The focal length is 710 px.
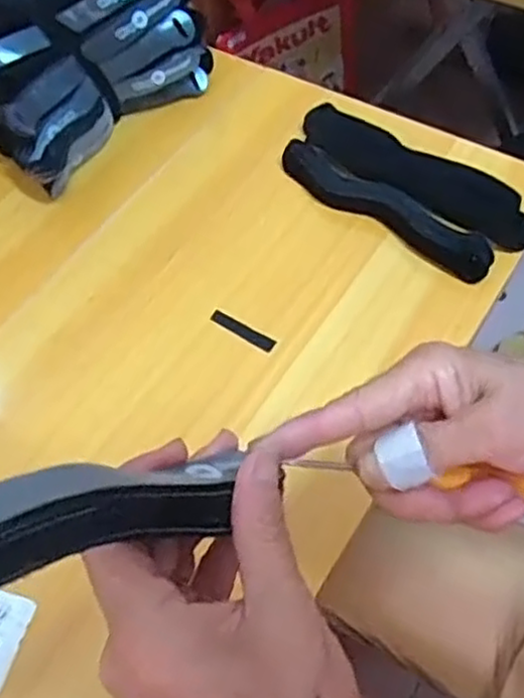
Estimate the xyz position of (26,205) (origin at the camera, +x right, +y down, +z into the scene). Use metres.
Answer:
(-0.198, -0.122, 0.600)

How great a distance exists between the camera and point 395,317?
50.9 cm

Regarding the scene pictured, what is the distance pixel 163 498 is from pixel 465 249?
0.342 meters

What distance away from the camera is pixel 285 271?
535 mm

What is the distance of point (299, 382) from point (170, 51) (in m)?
0.319

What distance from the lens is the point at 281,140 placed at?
1.931ft

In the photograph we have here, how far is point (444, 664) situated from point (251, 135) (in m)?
0.429

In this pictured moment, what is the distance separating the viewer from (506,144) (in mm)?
1021

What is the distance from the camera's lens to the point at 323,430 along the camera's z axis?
277 mm

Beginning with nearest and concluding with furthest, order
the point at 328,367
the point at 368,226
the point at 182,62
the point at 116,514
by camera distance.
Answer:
the point at 116,514 < the point at 328,367 < the point at 368,226 < the point at 182,62

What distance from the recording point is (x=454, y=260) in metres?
0.502

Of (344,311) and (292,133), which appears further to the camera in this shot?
(292,133)

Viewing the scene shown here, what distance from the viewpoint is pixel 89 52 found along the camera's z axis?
1.896 ft

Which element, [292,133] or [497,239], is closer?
[497,239]

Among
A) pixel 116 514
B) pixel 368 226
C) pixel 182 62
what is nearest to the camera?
pixel 116 514

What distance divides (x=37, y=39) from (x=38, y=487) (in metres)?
0.490

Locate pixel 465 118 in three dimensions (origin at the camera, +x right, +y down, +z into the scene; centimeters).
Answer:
(34.9, -39.6, 117.5)

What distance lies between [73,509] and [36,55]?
0.486 m

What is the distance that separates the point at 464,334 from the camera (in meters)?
0.497

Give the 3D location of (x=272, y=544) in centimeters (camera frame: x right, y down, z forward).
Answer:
(0.4, 6.3, 24.1)

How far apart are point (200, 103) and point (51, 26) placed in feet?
0.462

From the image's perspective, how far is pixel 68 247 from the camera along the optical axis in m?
0.586

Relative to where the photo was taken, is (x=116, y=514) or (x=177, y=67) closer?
(x=116, y=514)
